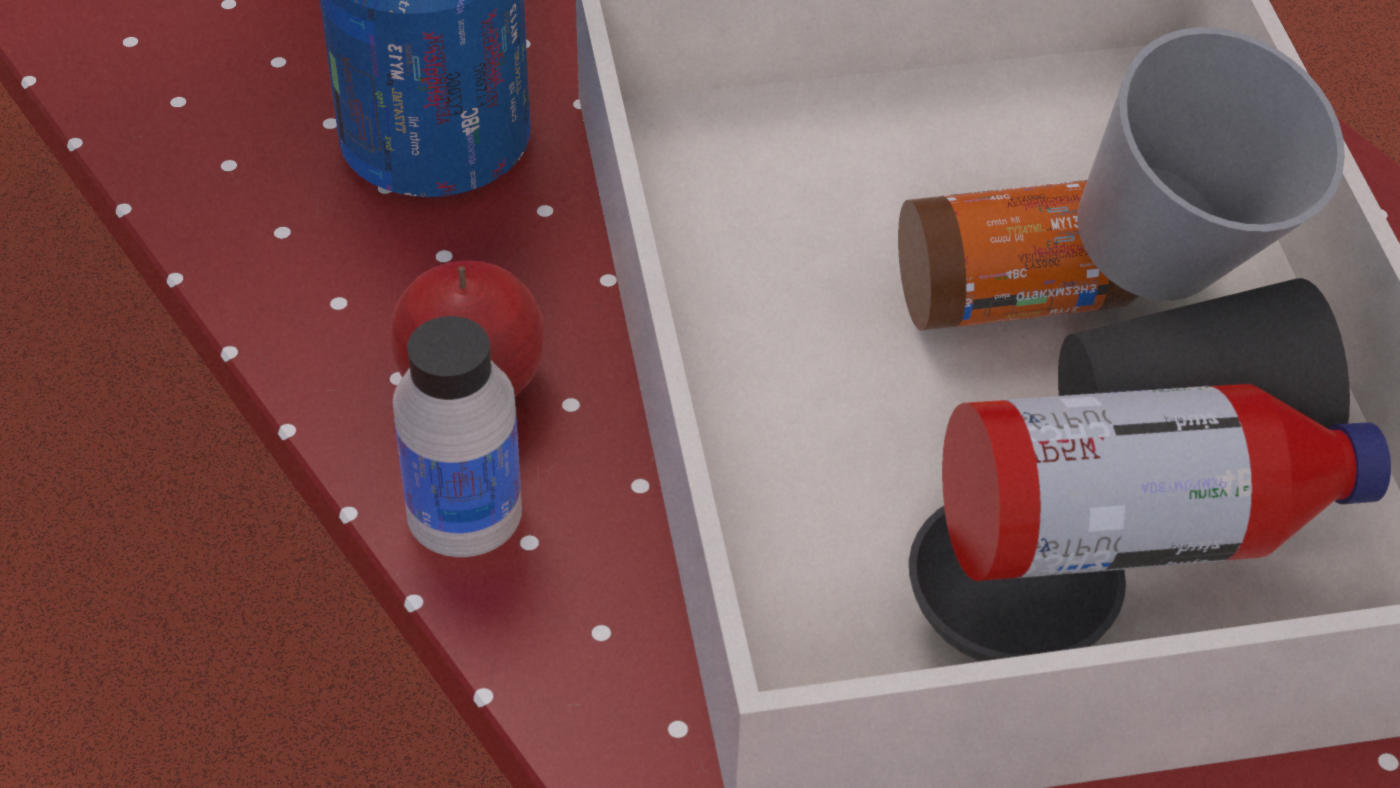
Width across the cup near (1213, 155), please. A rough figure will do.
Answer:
11 cm.
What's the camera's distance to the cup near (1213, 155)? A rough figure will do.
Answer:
94 cm.
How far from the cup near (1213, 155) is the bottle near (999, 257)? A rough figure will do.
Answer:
10 cm.
